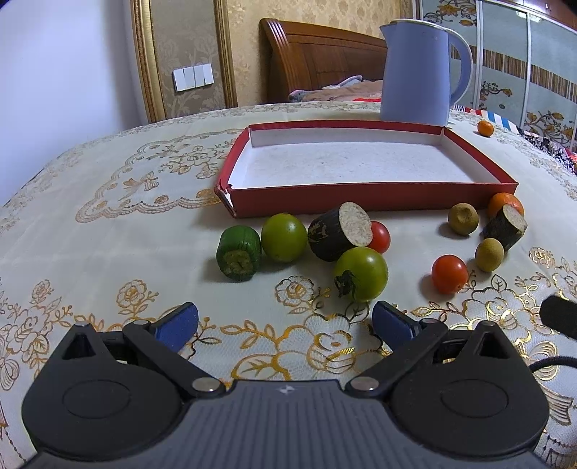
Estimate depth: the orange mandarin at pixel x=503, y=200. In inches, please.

7.9

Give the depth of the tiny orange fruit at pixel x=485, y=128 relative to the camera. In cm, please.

46.2

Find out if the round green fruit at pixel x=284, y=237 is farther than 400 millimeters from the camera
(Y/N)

N

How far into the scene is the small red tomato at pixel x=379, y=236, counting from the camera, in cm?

18.7

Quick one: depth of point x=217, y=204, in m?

0.265

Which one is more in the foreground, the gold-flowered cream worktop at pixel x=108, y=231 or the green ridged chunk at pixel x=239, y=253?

green ridged chunk

